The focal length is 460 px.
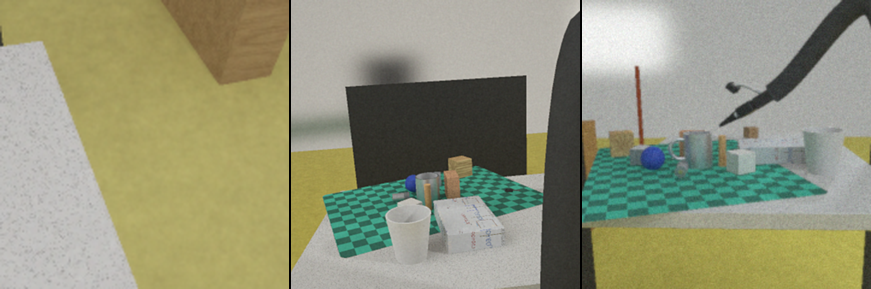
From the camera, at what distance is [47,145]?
214 millimetres

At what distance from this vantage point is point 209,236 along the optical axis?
3.346ft

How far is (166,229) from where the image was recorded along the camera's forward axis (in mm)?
1018

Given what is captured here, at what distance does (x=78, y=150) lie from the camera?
0.214 metres

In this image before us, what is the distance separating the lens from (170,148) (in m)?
1.191
